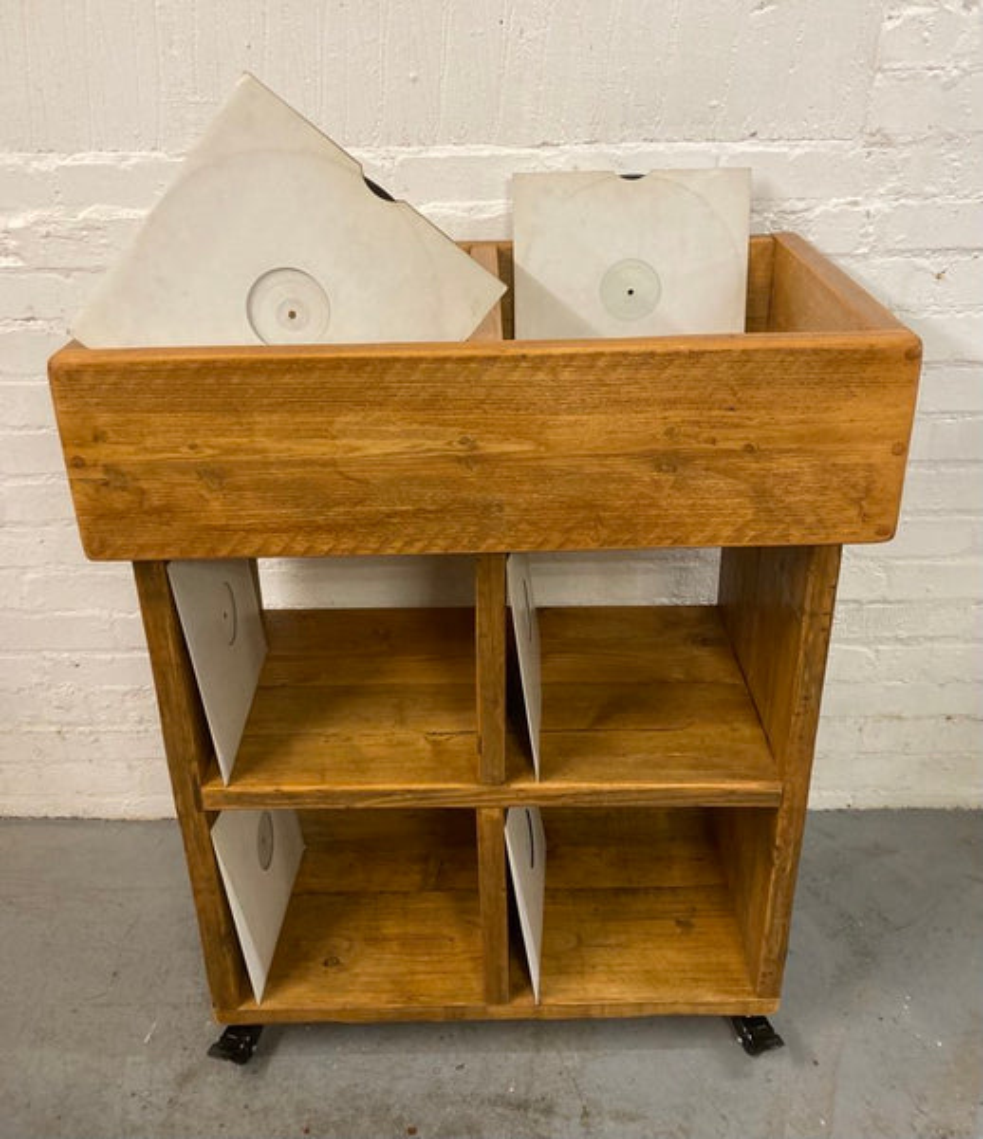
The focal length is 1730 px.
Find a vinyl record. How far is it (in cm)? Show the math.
Pixel: (281, 251)
Opposite edges: (133, 243), (501, 285)
Size in the image = sqrt((501 - 133)^2 + (285 - 243)^2) = 370 px
Real size ≈ 34.6 cm
Depth = focal length * real size / size in the image = 1730 * 34.6 / 370 = 161.8 cm
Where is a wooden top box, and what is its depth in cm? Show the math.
Pixel: (505, 431)
Opposite edges: (65, 462), (908, 409)
Size in the image = sqrt((908 - 65)^2 + (462 - 409)^2) = 845 px
Real size ≈ 75.3 cm
Depth = focal length * real size / size in the image = 1730 * 75.3 / 845 = 154.2 cm
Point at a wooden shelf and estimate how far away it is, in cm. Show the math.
Pixel: (424, 714)
Opposite edges: (253, 714), (754, 714)
Size in the image = 754 - 253 = 501 px
Real size ≈ 53.7 cm
Depth = focal length * real size / size in the image = 1730 * 53.7 / 501 = 185.4 cm
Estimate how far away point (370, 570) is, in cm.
211.5
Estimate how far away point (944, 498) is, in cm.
206.8
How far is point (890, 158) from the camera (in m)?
1.893
